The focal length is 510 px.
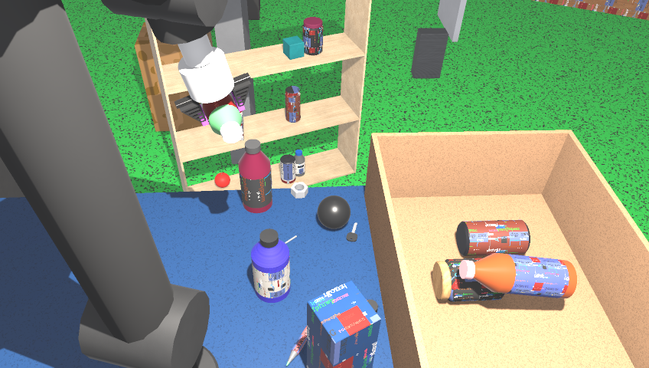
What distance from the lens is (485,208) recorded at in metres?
1.078

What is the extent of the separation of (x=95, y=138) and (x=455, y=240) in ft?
2.520

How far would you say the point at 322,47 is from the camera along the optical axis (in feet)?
6.285

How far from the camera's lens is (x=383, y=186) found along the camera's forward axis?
874 millimetres

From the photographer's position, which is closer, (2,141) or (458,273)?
(2,141)

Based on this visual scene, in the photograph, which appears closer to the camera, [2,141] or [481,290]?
[2,141]

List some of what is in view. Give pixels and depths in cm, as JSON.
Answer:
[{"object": "bottle", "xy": [224, 119], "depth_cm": 73.1}, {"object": "ball", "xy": [334, 211], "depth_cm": 98.2}, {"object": "can", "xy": [493, 237], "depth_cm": 94.0}]

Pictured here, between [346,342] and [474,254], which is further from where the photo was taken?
[474,254]

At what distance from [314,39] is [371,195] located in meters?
1.029

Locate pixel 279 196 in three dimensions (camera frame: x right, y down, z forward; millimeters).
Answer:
(-96, 27, 1091)

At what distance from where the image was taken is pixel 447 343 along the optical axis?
2.771ft

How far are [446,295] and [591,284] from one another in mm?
291

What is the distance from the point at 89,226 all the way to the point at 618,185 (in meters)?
2.443

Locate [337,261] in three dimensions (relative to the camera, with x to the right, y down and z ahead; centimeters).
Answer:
(2.5, 14.8, 96.6)

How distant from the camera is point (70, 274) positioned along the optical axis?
929mm

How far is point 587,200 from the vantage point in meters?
0.942

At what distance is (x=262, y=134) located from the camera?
2.033 m

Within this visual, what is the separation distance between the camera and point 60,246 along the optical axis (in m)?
0.462
